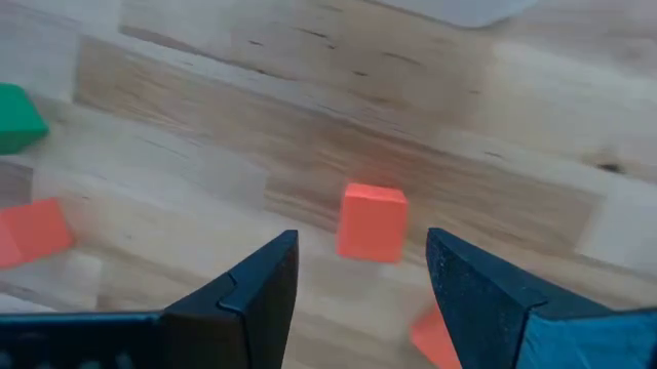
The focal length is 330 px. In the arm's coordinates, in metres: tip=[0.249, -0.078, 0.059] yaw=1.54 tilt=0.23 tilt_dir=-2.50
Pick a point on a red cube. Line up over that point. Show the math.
Red cube: pixel (372, 221)
Where the gripper would land: (371, 209)
Gap right in the picture ≈ 0.000 m
Gap up in the picture ≈ -0.006 m
Picture right, in the arm's axes = (cos(yaw), sin(yaw)) = (cos(1.54), sin(1.54)) = (0.031, 1.000)
Picture up, in the arm's axes = (-sin(yaw), cos(yaw)) = (-1.000, 0.031)
Move = gap right × picture right + gap up × picture up = 0.000 × (0.031, 1.000) + (-0.006) × (-1.000, 0.031) = (0.006, 0.000) m
New position = tip + move = (0.249, -0.078) + (0.006, 0.000) = (0.255, -0.078) m
Length of the move = √(0.006² + 0.000²) = 0.006 m
Lined up before the move (within 0.02 m)? 0.006 < 0.02, so yes
